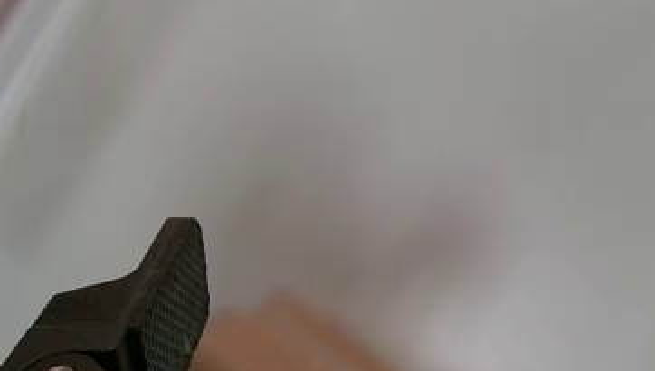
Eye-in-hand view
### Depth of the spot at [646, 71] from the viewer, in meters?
0.389 m.

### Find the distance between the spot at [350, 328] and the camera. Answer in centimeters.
37.8 cm.

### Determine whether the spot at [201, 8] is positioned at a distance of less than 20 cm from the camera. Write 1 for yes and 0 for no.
0

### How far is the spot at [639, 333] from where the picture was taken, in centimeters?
40.3 cm.

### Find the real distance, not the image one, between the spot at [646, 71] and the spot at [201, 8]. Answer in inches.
8.7 in.

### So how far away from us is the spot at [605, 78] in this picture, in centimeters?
38.7 cm.

